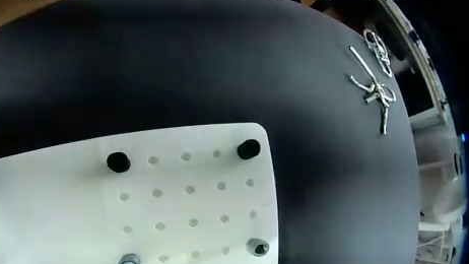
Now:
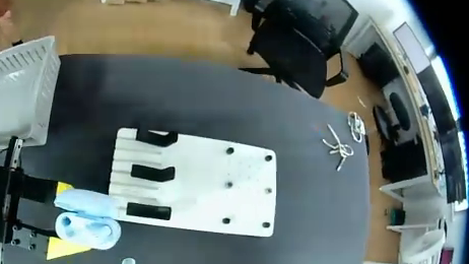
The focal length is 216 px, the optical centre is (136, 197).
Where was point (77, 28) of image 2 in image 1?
hidden
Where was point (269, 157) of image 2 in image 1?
[252, 147]
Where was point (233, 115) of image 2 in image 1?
[128, 62]
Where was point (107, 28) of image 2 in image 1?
hidden
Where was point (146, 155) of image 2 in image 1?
out of view
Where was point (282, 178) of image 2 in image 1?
[291, 189]
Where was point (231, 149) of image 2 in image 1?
[117, 158]
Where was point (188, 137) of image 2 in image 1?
[16, 160]
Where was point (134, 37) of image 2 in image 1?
hidden
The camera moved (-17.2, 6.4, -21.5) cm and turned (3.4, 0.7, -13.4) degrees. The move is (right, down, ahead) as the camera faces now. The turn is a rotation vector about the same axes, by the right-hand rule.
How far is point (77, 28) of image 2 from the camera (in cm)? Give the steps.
Same point in image 1: hidden, so can't triangulate
Depth ≈ 128.3 cm
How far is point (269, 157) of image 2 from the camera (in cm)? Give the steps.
Same point in image 1: (252, 147)
Lens distortion: too large to triangulate
Depth ≈ 33.7 cm
